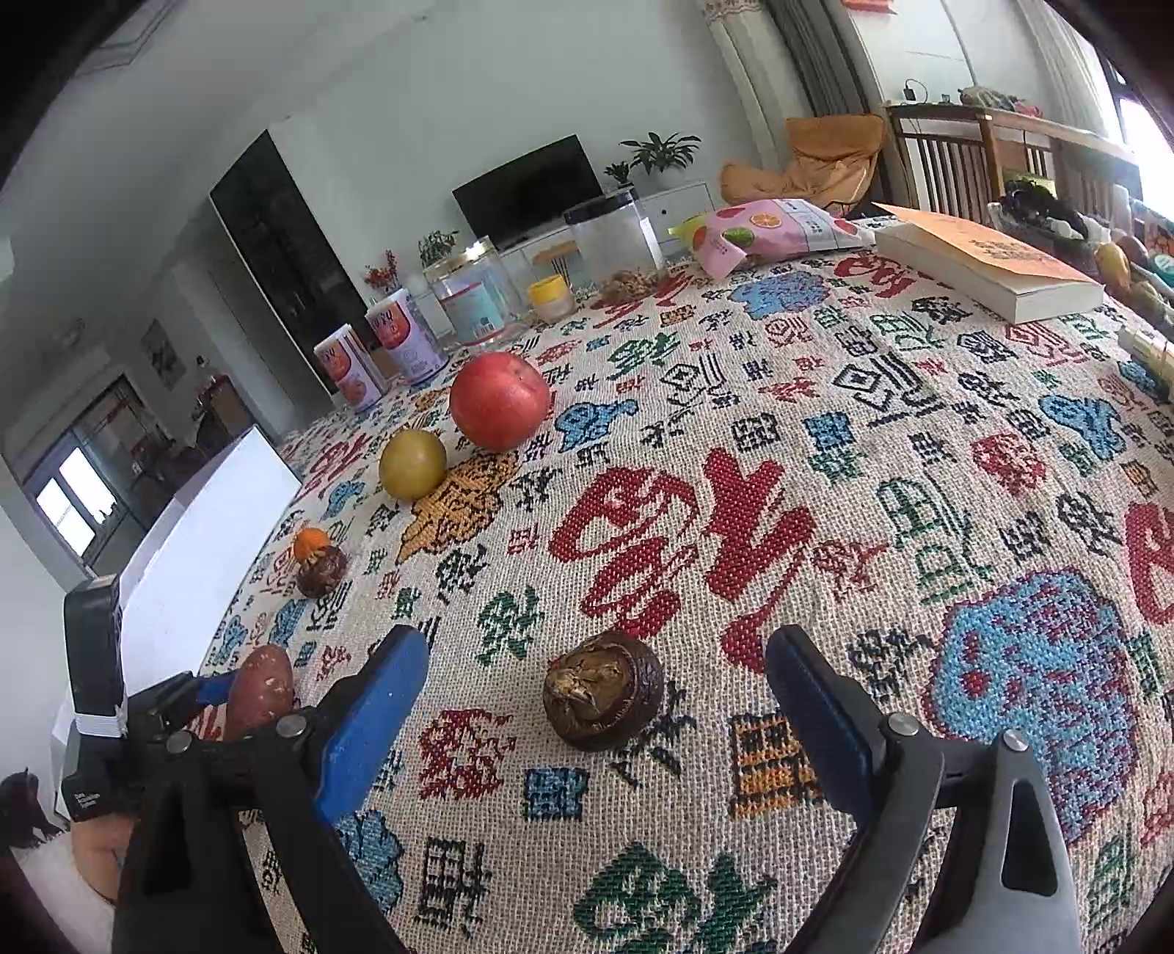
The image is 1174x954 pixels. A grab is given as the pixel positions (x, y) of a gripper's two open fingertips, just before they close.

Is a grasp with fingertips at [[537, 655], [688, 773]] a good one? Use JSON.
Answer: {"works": true}

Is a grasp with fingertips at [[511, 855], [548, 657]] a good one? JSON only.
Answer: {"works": false, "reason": "slips"}

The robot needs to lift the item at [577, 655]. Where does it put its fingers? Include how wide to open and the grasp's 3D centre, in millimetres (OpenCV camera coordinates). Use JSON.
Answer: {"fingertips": [[542, 762], [677, 636]], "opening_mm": 64, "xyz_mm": [6, 66, 143]}

